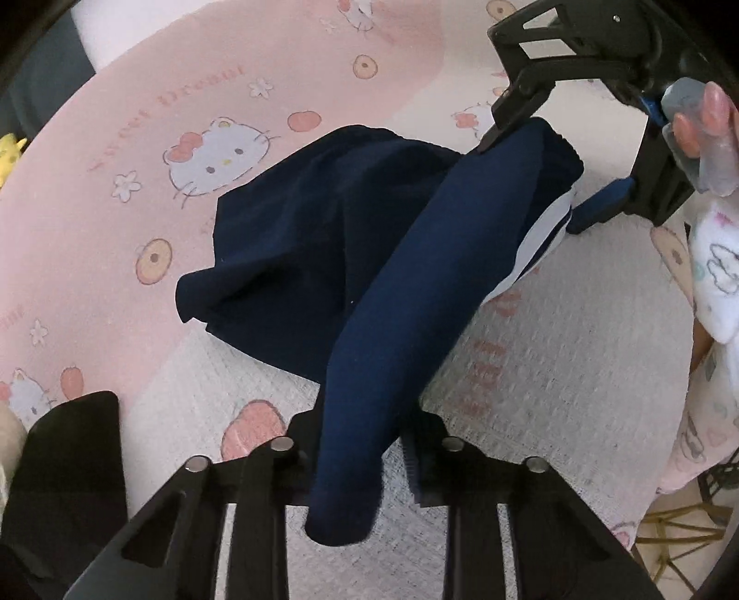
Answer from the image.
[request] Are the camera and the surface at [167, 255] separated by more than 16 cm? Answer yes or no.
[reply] yes
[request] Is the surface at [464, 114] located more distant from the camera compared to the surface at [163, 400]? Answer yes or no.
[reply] yes
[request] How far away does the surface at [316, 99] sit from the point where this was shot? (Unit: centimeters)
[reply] 44.0
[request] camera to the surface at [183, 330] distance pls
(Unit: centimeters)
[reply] 28.8
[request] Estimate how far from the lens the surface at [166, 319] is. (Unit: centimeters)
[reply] 30.2
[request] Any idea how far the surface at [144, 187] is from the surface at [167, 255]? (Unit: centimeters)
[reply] 13.5
